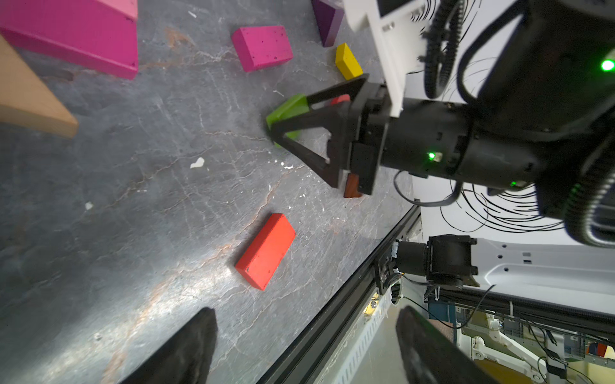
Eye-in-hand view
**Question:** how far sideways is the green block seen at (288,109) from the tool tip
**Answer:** Estimate: 1.6 cm left.

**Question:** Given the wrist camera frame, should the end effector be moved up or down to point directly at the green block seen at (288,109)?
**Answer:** The gripper should go up.

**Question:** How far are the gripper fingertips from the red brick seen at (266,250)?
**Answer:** 10.0 cm.

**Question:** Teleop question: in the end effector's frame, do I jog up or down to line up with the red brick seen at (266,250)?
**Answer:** Move the gripper down.

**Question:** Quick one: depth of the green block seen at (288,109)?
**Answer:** Roughly 21.5 cm.

